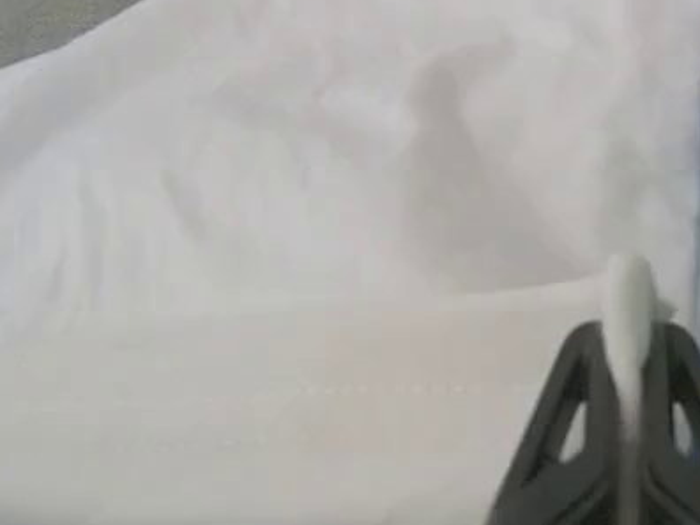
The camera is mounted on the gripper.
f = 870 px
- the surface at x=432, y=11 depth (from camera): 19.4 cm
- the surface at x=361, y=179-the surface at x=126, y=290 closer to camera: the surface at x=361, y=179
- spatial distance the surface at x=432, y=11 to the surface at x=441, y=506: 11.3 cm
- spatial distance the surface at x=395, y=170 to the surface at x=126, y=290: 8.2 cm
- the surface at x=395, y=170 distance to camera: 17.6 cm
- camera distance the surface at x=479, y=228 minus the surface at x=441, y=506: 3.5 cm
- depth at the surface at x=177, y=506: 15.4 cm
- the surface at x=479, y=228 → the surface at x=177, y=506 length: 6.7 cm
